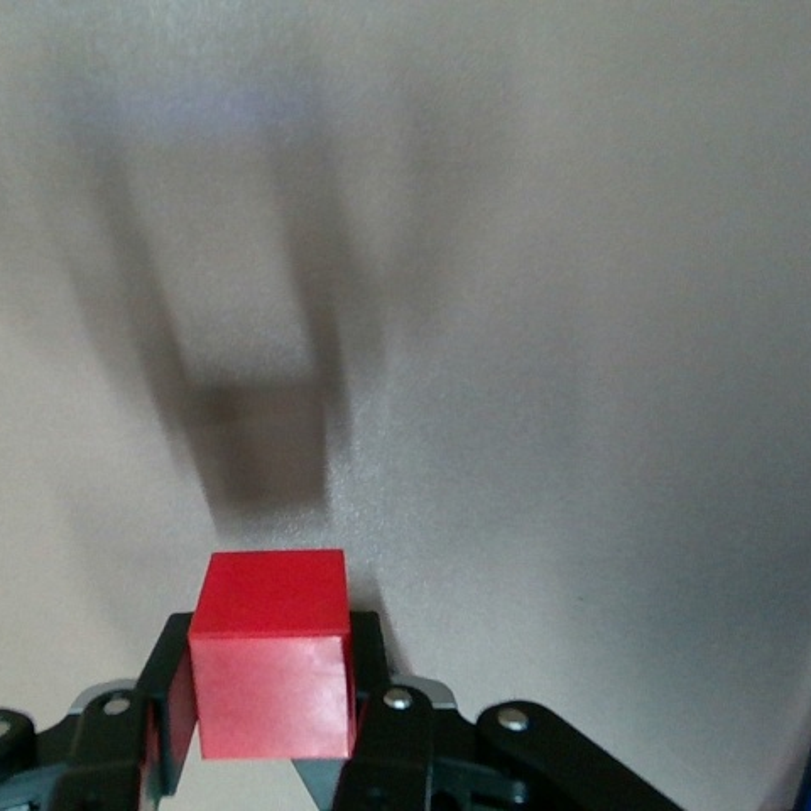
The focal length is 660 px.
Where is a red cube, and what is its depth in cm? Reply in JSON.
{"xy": [269, 634], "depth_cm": 13.9}
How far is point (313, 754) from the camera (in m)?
0.144
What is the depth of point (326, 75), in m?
0.145
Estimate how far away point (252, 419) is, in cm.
18.2
